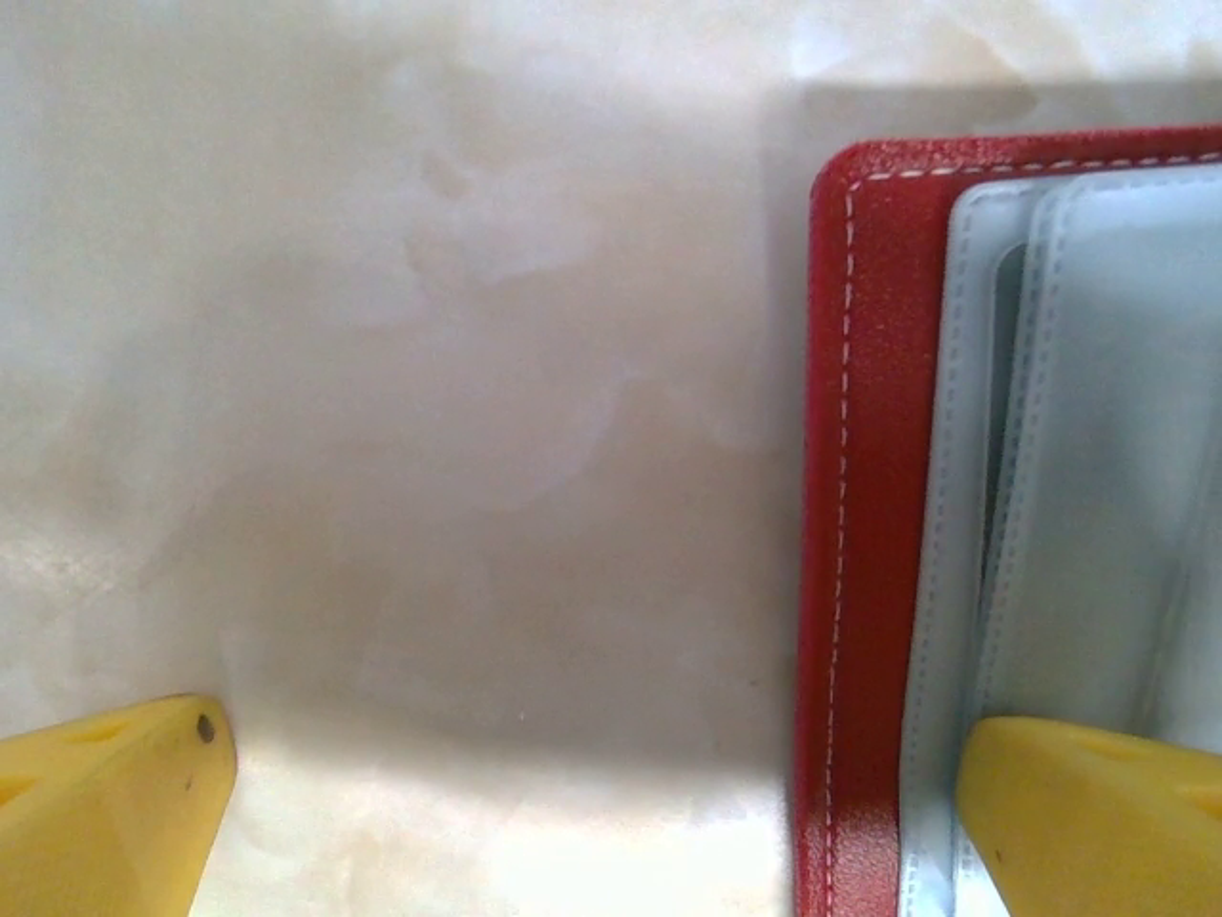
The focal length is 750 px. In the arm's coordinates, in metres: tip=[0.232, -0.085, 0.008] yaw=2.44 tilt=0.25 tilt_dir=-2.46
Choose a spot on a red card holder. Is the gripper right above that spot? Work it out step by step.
Red card holder: pixel (884, 195)
Going straight down, the gripper lands at: (604, 733)
Error right in the picture ≈ 0.026 m
Error up in the picture ≈ 0.064 m
Picture right, in the arm's axes = (cos(yaw), sin(yaw)) = (cos(2.44), sin(2.44)) = (-0.764, 0.645)
Picture up, in the arm's axes = (-sin(yaw), cos(yaw)) = (-0.645, -0.764)
Move = error right × picture right + error up × picture up = 0.026 × (-0.764, 0.645) + 0.064 × (-0.645, -0.764) = (-0.061, -0.032) m
Target = tip + move = (0.232, -0.085) + (-0.061, -0.032) = (0.171, -0.117) m
Length of the move = √((-0.061)² + (-0.032)²) = 0.069 m
Lined up (within 0.02 m)? 0.069 ≥ 0.02, so no
